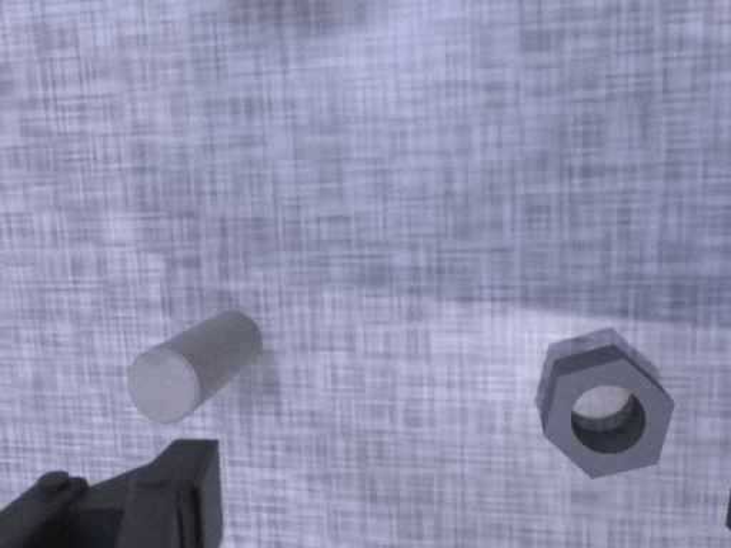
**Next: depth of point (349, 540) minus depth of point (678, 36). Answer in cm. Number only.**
4

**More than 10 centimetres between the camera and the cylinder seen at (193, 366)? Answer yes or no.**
Yes

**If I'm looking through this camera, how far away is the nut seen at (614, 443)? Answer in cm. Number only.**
20

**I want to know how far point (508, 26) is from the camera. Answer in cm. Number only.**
19

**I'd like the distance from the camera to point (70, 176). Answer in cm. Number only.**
23

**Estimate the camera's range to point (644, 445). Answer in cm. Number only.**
19

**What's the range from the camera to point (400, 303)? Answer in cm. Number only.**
21

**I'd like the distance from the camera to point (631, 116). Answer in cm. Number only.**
19

